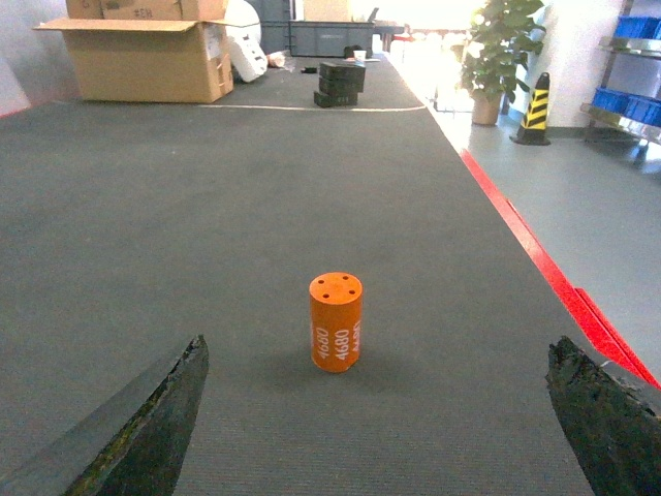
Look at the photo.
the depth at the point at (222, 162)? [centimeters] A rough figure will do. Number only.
88
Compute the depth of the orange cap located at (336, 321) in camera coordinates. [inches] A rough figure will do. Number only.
13
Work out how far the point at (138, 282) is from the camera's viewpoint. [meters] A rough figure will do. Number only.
0.49
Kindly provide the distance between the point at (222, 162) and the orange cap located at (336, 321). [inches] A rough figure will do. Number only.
25
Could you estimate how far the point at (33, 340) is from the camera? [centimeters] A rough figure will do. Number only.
40
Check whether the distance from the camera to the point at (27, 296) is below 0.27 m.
no
